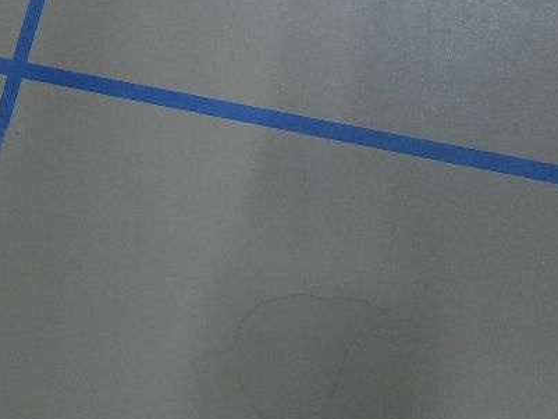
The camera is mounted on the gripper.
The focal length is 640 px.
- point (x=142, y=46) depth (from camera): 38.8 centimeters
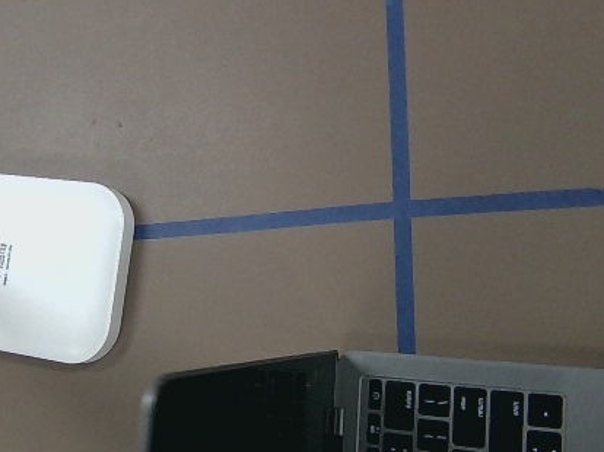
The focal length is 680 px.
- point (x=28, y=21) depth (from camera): 48.9 centimeters
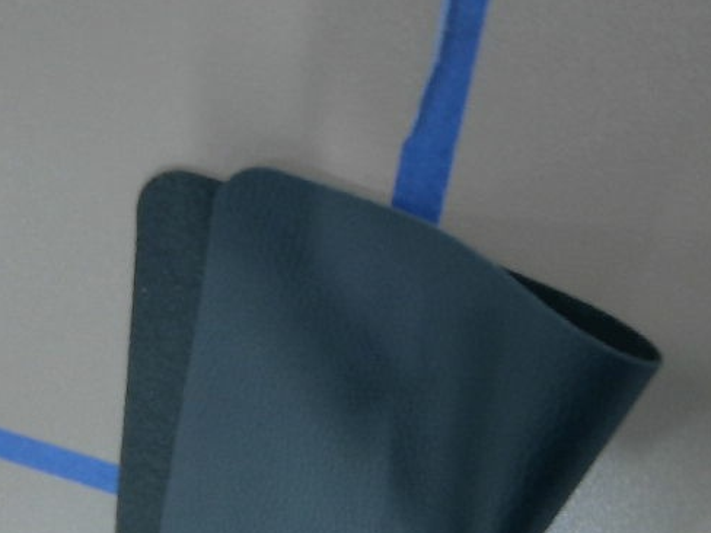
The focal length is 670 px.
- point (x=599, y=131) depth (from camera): 12.0 centimeters
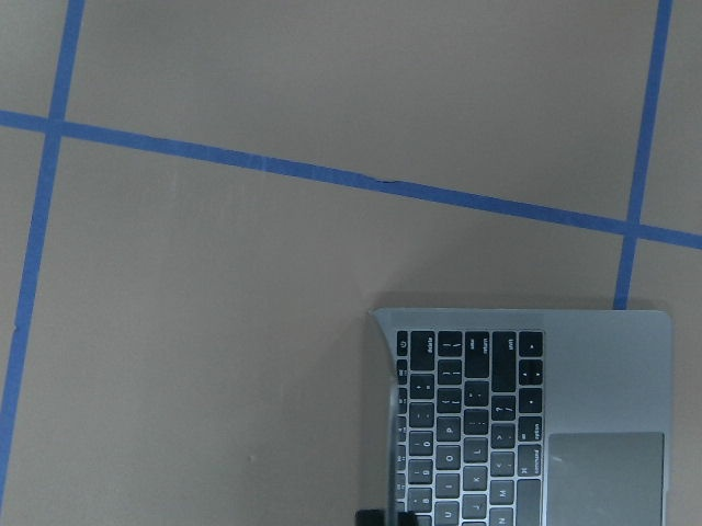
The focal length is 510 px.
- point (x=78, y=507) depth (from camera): 32.7 centimeters
